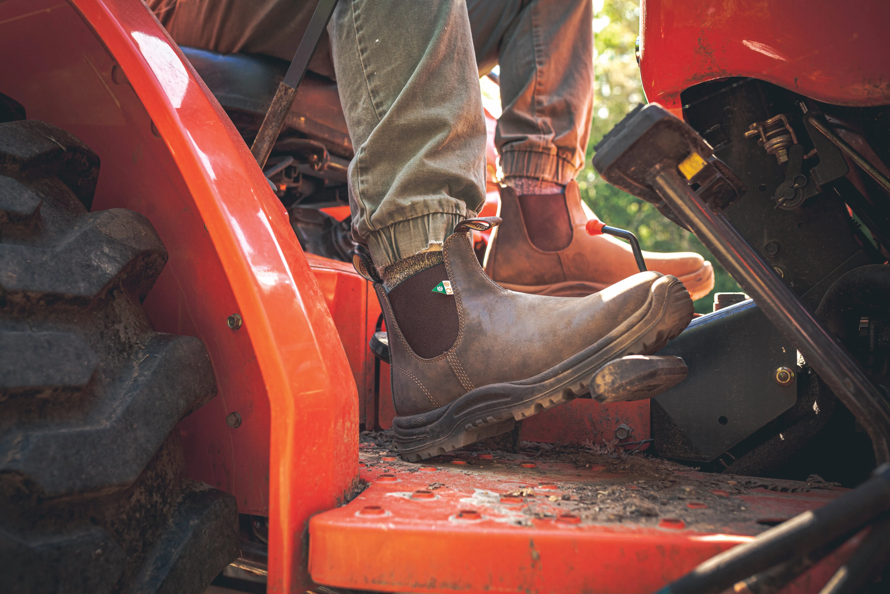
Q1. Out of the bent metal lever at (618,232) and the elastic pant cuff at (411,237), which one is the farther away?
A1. bent metal lever

